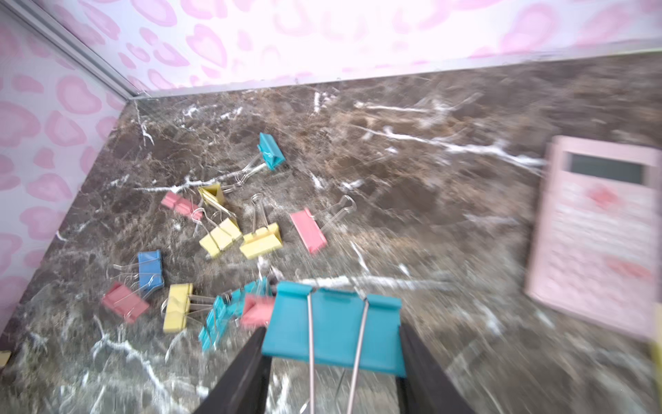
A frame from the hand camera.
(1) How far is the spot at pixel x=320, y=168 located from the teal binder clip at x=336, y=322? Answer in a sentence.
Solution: The straight-line distance between the spot at pixel x=320, y=168 and the teal binder clip at x=336, y=322 is 25.8 centimetres.
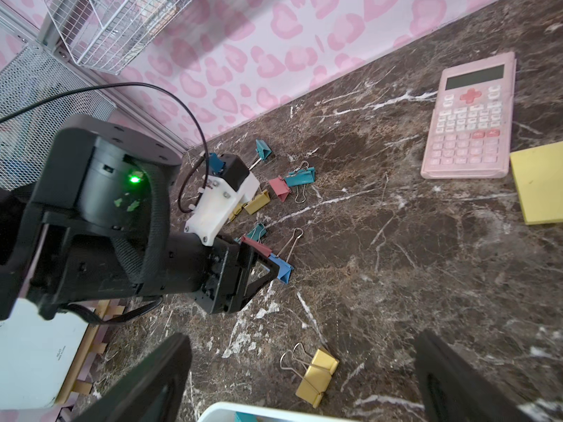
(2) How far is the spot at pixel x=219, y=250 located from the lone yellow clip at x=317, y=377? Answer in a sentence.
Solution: The straight-line distance between the spot at pixel x=219, y=250 and the lone yellow clip at x=317, y=377 is 16.9 centimetres.
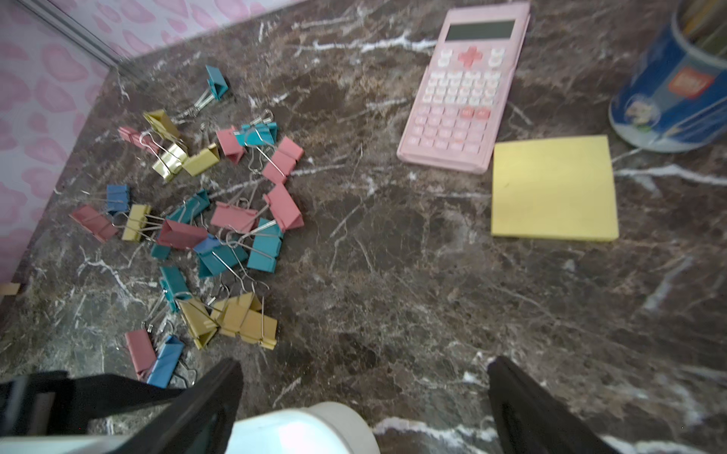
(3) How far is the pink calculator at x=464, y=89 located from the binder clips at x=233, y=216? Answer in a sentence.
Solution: The straight-line distance between the pink calculator at x=464, y=89 and the binder clips at x=233, y=216 is 26.9 centimetres.
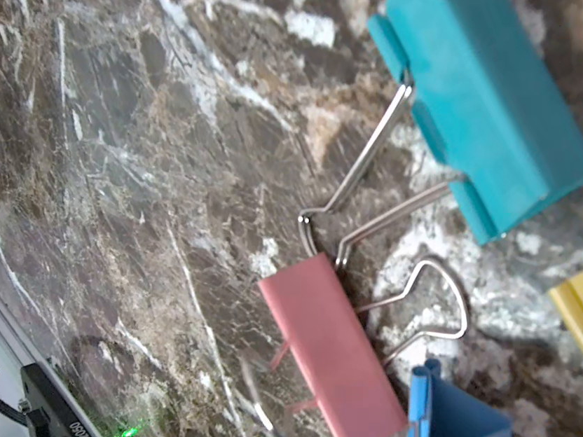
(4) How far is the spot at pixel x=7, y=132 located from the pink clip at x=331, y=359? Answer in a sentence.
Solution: The straight-line distance between the spot at pixel x=7, y=132 and the pink clip at x=331, y=359 is 28.3 centimetres.
